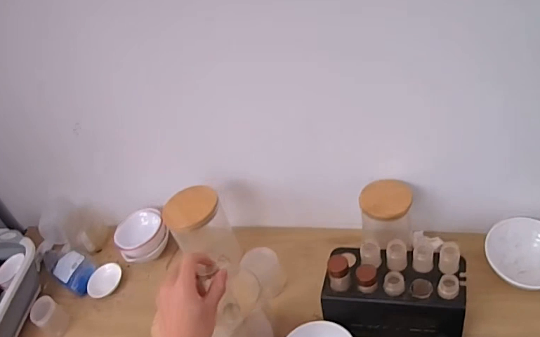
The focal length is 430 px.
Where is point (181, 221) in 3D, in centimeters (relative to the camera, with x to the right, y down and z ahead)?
(-14.9, 8.6, 71.5)

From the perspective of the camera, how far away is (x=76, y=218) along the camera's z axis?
3.077 feet

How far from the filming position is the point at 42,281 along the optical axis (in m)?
0.907

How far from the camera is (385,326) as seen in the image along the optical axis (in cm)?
57.2

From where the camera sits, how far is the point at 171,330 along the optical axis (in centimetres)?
44.7

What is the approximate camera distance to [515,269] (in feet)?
2.076

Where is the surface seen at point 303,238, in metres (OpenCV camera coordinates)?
(0.063, 0.133, 0.810)

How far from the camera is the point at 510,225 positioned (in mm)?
649

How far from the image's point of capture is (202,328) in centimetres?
45.9

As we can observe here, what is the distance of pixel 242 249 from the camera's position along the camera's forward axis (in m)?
0.787

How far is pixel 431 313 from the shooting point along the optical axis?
1.793ft

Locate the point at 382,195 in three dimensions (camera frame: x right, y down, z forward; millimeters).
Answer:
(176, 40, 663)
